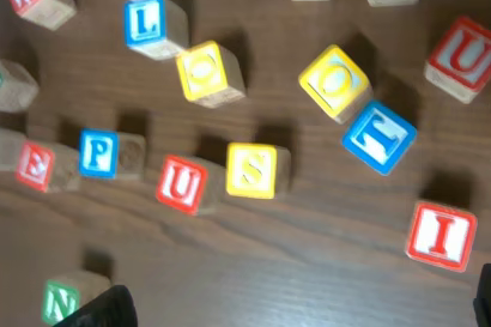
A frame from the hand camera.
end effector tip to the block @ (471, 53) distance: 16.6 cm
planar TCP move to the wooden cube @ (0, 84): 22.1 cm left, then 0.8 cm up
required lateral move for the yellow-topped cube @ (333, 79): right
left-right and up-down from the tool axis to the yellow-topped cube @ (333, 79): 2.2 cm right, then 2.5 cm up
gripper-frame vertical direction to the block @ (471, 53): up
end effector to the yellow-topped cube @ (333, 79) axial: 14.6 cm
